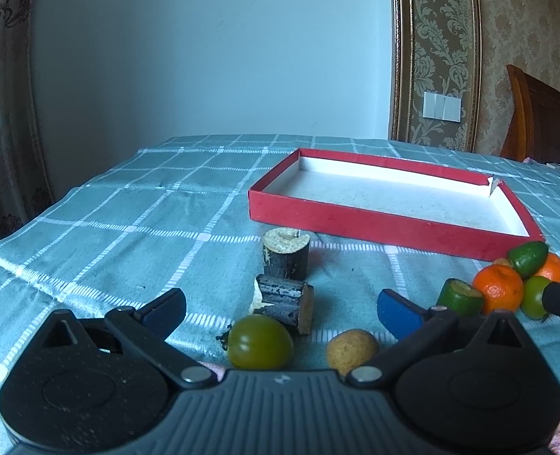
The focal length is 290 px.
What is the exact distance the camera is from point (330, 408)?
0.170 feet

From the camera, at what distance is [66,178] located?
2.782 ft

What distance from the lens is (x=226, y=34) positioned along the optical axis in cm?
73.8

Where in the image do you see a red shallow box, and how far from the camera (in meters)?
[368,222], 0.261 meters

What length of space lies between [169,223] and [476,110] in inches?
44.25

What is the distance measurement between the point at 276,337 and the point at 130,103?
932mm

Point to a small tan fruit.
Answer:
(352, 350)

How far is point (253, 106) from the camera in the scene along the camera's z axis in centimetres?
85.6

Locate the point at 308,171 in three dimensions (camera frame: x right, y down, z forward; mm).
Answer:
(44, -86, 439)

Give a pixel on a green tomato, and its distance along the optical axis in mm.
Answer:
(260, 342), 134 mm

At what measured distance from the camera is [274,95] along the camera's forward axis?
0.848 meters

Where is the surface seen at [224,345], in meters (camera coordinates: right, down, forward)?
(-0.032, 0.068, 0.157)

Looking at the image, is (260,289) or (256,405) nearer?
(256,405)

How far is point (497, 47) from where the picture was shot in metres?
0.783

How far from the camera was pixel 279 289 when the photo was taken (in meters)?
0.168

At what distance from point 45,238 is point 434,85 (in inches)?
43.04

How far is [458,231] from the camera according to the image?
0.758ft

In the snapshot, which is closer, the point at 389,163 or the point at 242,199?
the point at 242,199

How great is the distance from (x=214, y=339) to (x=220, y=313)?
2.4cm

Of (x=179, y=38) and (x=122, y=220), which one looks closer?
(x=122, y=220)
